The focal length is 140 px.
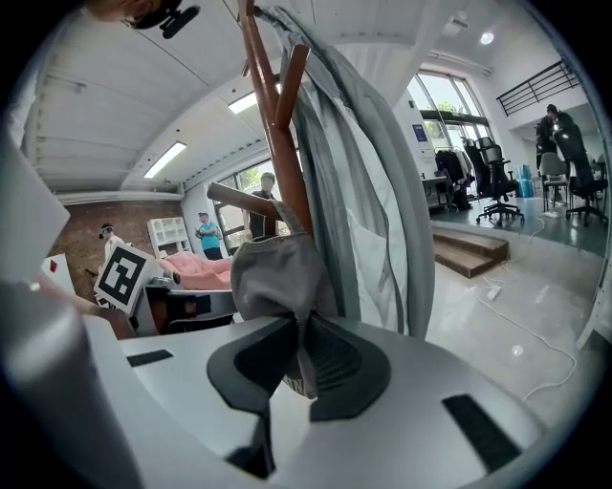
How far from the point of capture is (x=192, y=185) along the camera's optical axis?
326.2 cm

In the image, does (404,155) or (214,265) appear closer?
(404,155)

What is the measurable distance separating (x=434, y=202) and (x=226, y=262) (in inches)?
168.82

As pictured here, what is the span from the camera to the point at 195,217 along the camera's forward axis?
11.271 feet

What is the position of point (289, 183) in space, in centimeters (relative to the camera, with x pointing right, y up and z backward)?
(-2.0, 6.7, -15.9)

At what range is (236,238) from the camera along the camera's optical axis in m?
3.832

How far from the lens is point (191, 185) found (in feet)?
10.693

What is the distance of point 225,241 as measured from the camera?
3849 millimetres

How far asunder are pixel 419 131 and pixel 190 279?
16.313ft

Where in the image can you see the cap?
(273, 273)

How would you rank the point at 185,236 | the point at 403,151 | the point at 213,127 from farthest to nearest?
the point at 185,236 > the point at 213,127 > the point at 403,151

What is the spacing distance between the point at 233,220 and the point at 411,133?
501.1 cm

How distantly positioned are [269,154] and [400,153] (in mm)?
3757

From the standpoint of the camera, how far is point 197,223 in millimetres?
3460

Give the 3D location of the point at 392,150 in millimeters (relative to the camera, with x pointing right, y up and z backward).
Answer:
(99, 106, -135)

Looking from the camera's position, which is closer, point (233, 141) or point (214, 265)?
point (214, 265)

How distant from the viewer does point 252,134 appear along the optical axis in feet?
8.344

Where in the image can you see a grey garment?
[374, 190]

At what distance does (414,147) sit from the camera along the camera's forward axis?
96.78 inches
